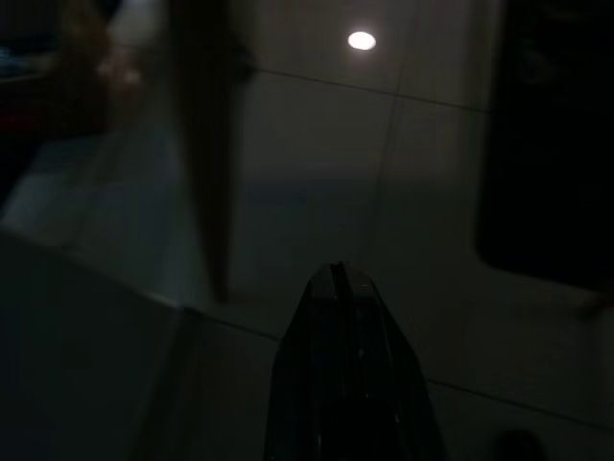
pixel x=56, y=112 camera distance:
31.8 inches
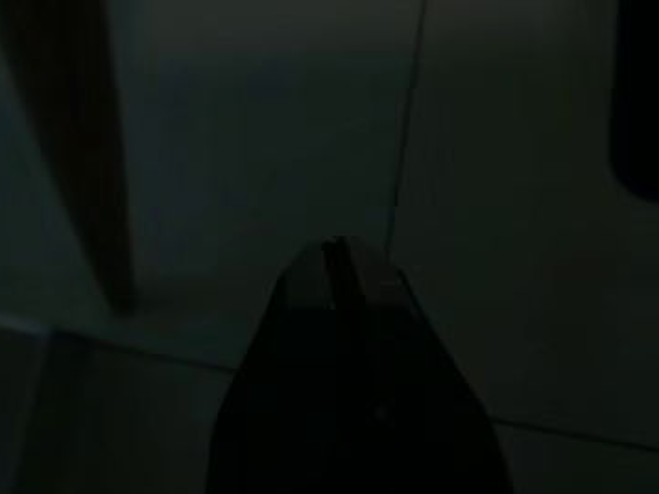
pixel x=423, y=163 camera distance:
28.3 inches
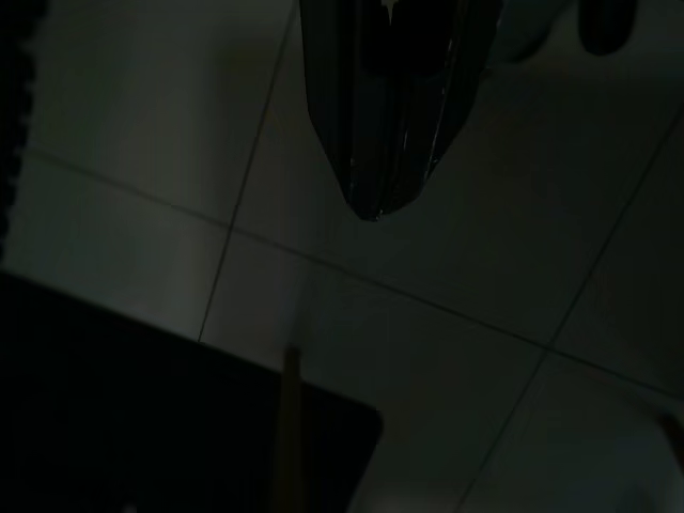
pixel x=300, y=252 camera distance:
29.3 inches
